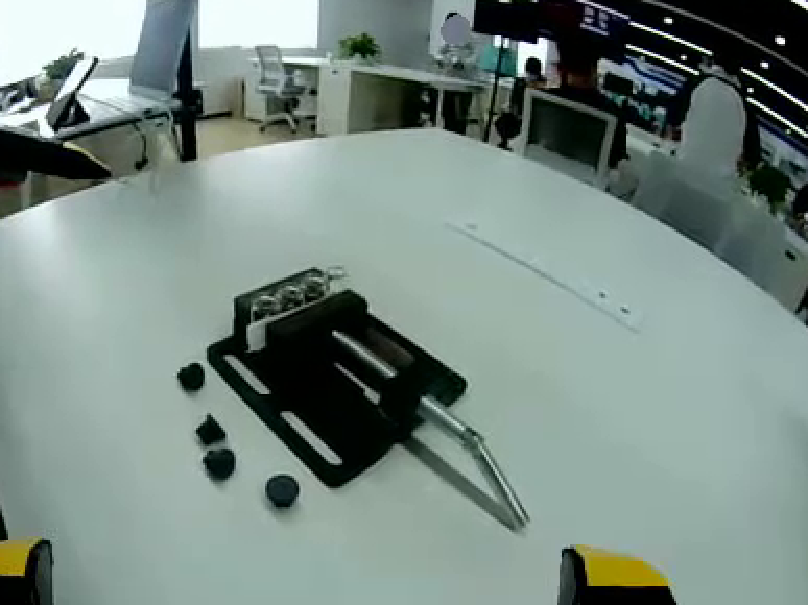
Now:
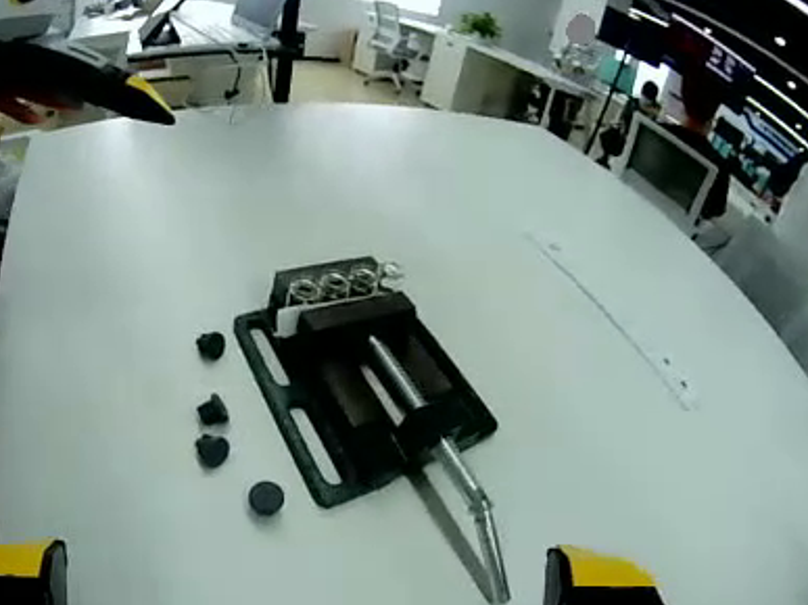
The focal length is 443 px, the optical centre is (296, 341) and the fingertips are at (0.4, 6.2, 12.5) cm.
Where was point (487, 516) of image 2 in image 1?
[482, 450]
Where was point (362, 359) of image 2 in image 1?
[330, 358]
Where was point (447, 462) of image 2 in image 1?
[433, 415]
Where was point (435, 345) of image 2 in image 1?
[390, 330]
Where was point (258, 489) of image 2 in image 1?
[272, 483]
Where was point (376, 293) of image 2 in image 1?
[328, 294]
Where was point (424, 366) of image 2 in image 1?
[386, 346]
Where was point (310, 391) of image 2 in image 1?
[290, 395]
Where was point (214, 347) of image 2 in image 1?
[194, 377]
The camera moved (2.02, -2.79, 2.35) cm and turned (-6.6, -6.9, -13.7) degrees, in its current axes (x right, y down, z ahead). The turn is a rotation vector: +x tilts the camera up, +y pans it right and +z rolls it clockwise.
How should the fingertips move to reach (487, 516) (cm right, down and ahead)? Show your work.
Same point in image 1: (482, 450)
Lens distortion: too large to triangulate
Estimated depth ≈ 20.2 cm
Right of the camera ≈ 9.9 cm
Down from the camera ≈ 9.1 cm
Offset = (right, down, depth) − fingertips = (9.9, 9.1, 20.2) − (0.4, 6.2, 12.5) = (9.5, 2.9, 7.7) cm
Between the fingers? no
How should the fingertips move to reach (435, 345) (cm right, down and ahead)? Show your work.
Same point in image 1: (390, 330)
Lens distortion: small
Corrected for the turn = (390, 330) rotated by (6.6, 6.9, 13.7) degrees = (454, 308)
Disparity in y = 308 − 345 = -37 px
Pixels from centre = 308 − 341 = -33 px
Depth = (focal length × move down − pixels from centre × move ahead) ÷ disparity = (443 × (-2.79) − (-33) × 2.35) ÷ (-37) = (-1235.97 − (-77.55)) ÷ (-37) = -1158.42 ÷ (-37) = 31.3 cm
Right of the camera ≈ 10.2 cm
Down from the camera ≈ 0.3 cm
Offset = (right, down, depth) − fingertips = (10.2, 0.3, 31.3) − (0.4, 6.2, 12.5) = (9.8, -5.9, 18.8) cm
Between the fingers? no
